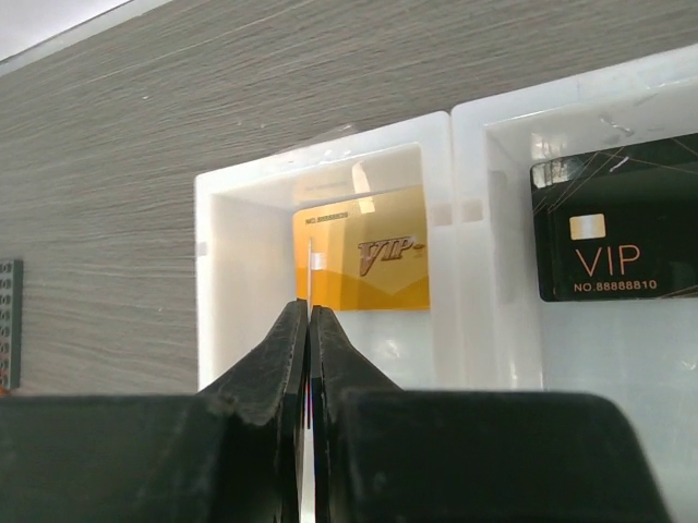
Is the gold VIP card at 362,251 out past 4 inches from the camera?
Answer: yep
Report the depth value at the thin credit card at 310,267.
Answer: 9.2 inches
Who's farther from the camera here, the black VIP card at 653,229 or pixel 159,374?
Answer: pixel 159,374
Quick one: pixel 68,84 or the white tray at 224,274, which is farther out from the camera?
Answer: pixel 68,84
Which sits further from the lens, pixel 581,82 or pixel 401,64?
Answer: pixel 401,64
